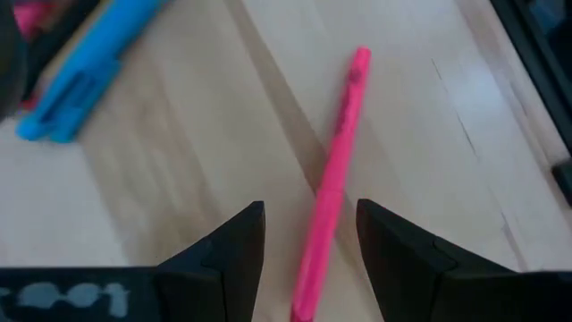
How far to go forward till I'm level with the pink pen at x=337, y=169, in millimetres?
29mm
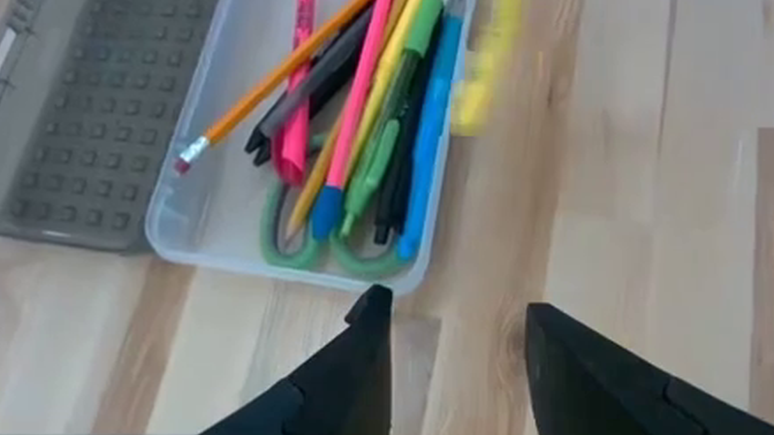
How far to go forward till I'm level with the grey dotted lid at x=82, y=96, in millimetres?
249mm
